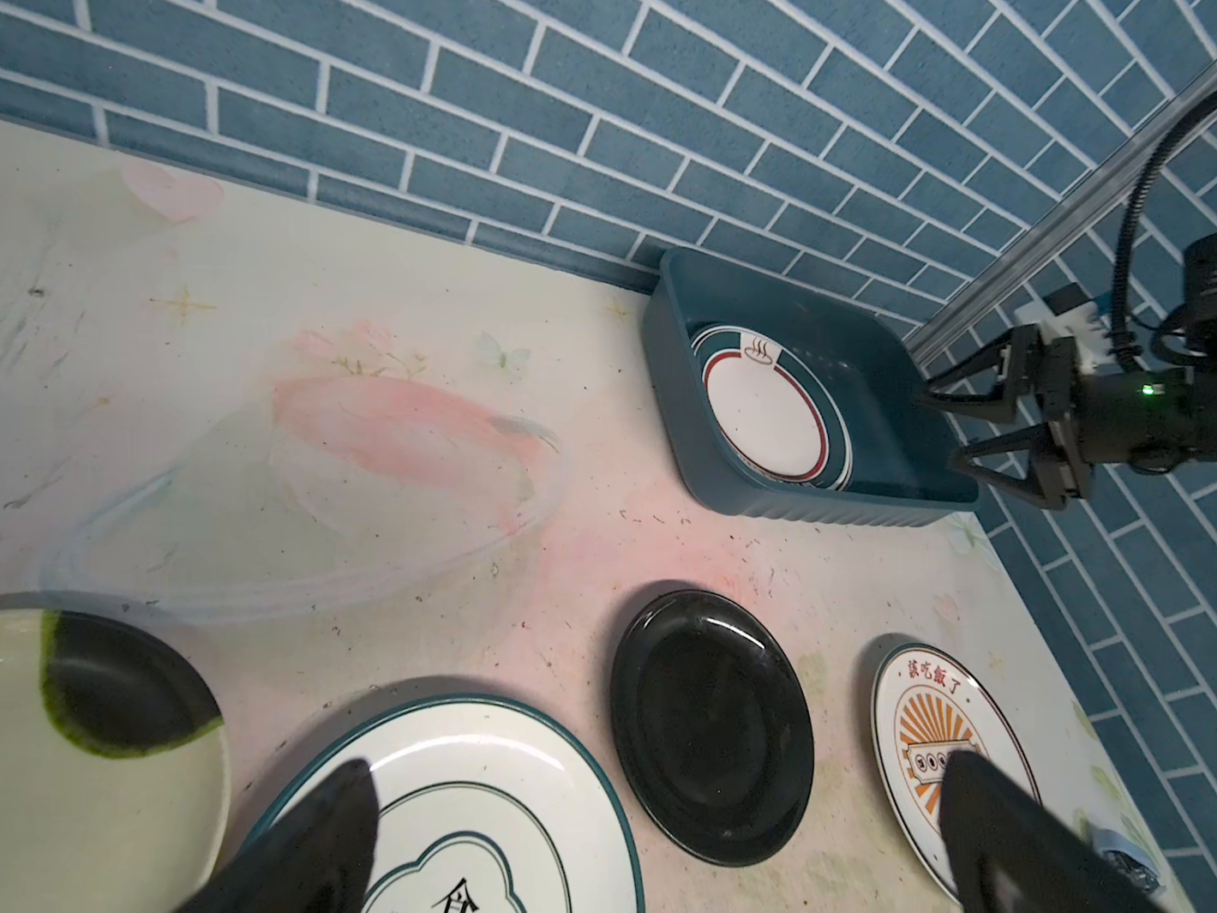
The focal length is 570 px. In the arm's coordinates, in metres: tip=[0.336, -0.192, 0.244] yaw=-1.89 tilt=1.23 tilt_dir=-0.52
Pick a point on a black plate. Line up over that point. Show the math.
Black plate: pixel (710, 714)
Spot straight below the gripper: (369, 908)
Error right in the picture ~ 0.177 m
Error up in the picture ~ 0.099 m
Picture right, in the arm's axes = (cos(yaw), sin(yaw)) = (cos(-1.89), sin(-1.89)) = (-0.314, -0.949)
Picture up, in the arm's axes = (-sin(yaw), cos(yaw)) = (0.949, -0.314)
Move = error right * picture right + error up * picture up = 0.177 * (-0.314, -0.949) + 0.099 * (0.949, -0.314) = (0.038, -0.199) m
Goal = tip + move = (0.336, -0.192) + (0.038, -0.199) = (0.374, -0.391) m
Distance to move = sqrt(0.038**2 + (-0.199)**2) = 0.203 m
Lined up to begin with (within 0.02 m)? 0.203 >= 0.02, so no
